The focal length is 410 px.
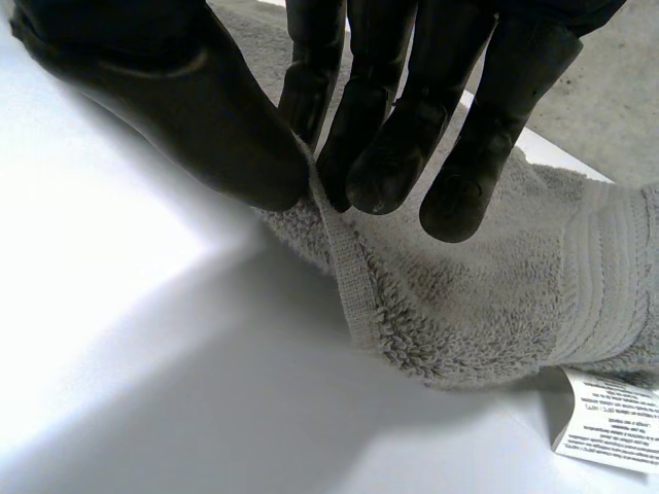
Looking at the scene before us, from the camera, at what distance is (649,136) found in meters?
0.53

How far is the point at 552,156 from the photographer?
0.55 metres

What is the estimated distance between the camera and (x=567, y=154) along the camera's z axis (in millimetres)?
582

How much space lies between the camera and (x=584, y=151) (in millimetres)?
577

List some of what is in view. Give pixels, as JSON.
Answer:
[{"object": "white label", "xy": [608, 422]}]

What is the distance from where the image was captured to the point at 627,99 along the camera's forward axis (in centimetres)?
53.1

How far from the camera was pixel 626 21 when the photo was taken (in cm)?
50.7

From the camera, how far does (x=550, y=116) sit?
589 mm

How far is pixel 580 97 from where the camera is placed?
1.836ft
